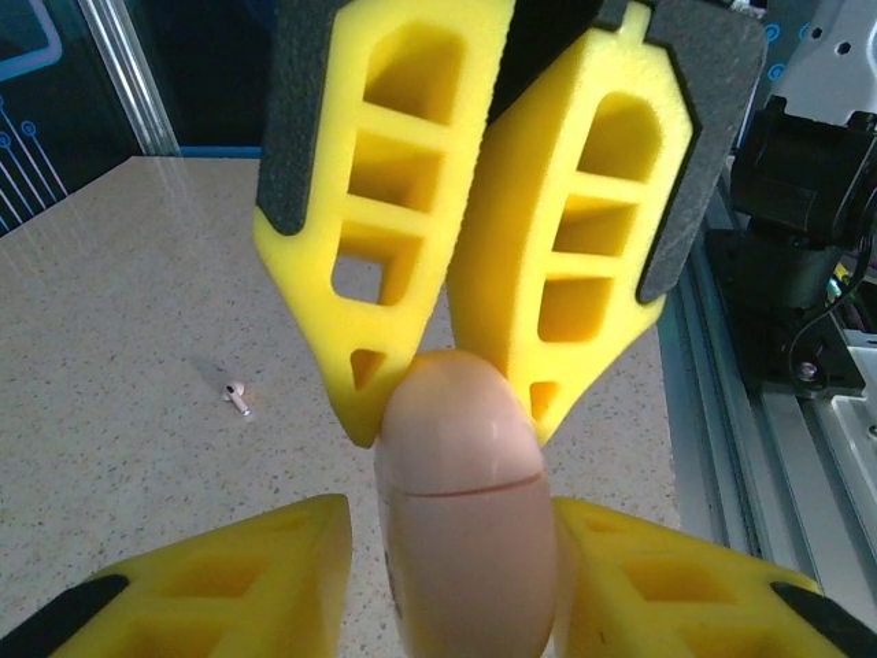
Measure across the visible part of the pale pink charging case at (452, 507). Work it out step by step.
True size ≈ 2.4 cm
Opposite edges: (381, 515), (550, 497)
Size in the image = √((550 - 381)² + (515 - 497)²) = 170 px
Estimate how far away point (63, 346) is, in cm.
44.0
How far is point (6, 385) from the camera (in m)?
0.41
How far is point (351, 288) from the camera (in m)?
0.47
